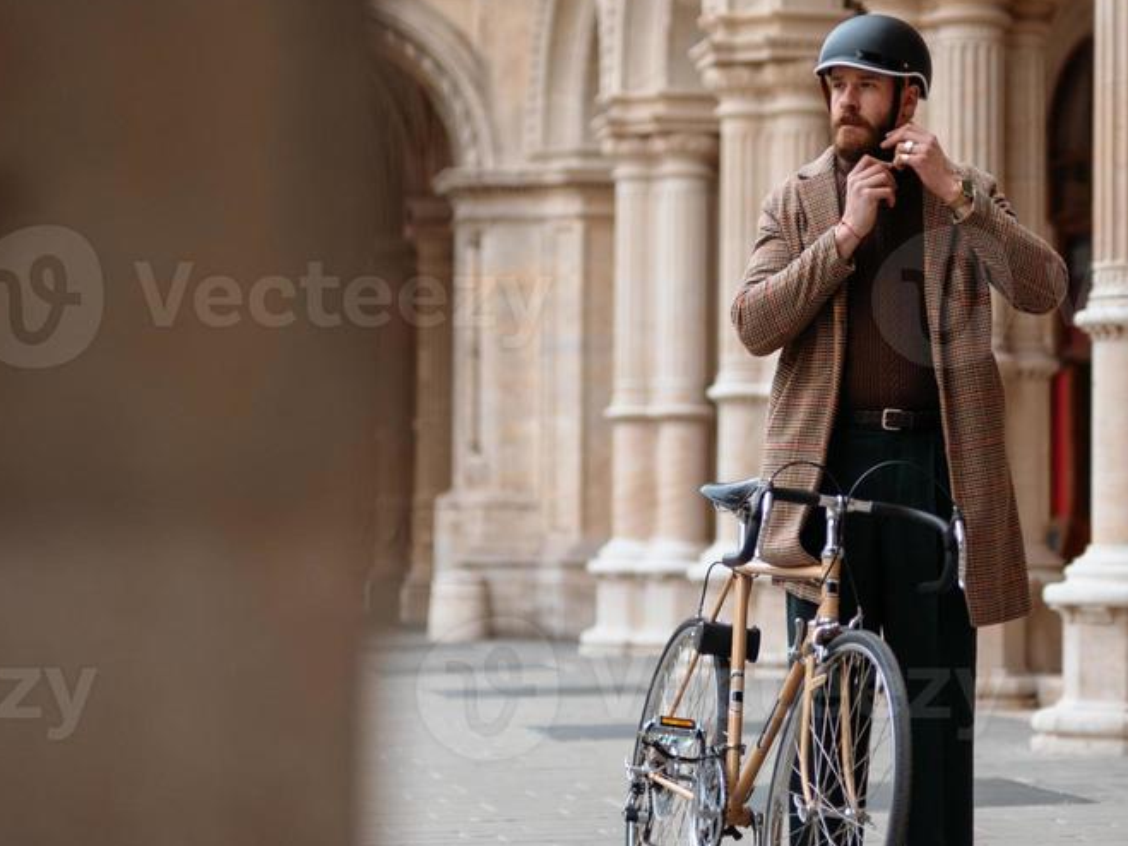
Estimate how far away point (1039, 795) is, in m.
18.656
